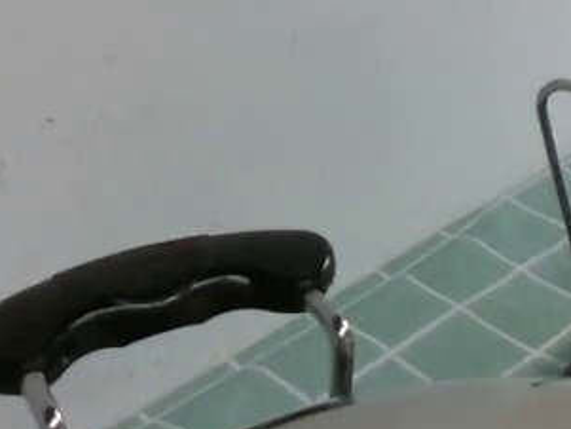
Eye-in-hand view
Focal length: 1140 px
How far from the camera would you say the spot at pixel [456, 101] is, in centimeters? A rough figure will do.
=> 53cm
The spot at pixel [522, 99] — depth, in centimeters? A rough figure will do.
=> 57cm
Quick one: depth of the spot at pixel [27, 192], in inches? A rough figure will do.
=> 15in
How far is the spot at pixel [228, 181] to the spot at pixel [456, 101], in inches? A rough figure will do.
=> 5in
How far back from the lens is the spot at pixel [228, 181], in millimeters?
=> 439mm
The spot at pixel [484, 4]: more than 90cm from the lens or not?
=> no
